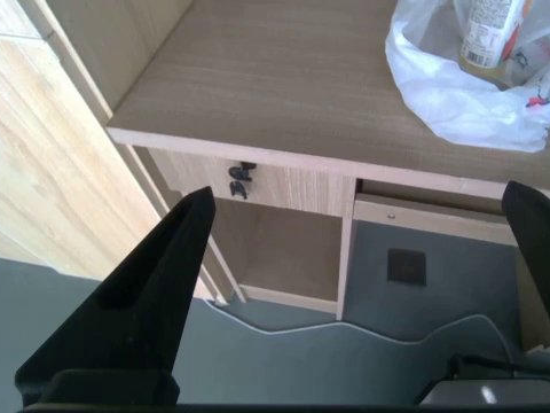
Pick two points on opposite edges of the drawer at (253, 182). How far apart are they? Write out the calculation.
Actual span ≈ 28.6 cm
Endpoints: (158, 168), (350, 197)
Span in the image = √((350 − 158)² + (197 − 168)²) = 194 px
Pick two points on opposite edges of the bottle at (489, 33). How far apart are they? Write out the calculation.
Actual span ≈ 6.5 cm
Endpoints: (466, 26), (514, 41)
Span in the image = √((514 − 466)² + (41 − 26)²) = 50 px
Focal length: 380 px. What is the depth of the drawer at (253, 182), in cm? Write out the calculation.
Distance from the camera = focal length × actual span ÷ span in the image = 380 × 28.6 ÷ 194 = 56.0 cm
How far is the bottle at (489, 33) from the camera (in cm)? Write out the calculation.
Distance from the camera = focal length × actual span ÷ span in the image = 380 × 6.5 ÷ 50 = 49.4 cm
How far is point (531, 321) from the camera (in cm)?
100.3
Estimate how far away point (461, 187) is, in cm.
44.3
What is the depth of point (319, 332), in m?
1.050
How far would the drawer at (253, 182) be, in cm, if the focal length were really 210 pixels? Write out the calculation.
Distance from the camera = focal length × actual span ÷ span in the image = 210 × 28.6 ÷ 194 = 31.0 cm
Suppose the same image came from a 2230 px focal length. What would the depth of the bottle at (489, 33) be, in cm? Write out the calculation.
Distance from the camera = focal length × actual span ÷ span in the image = 2230 × 6.5 ÷ 50 = 289.9 cm
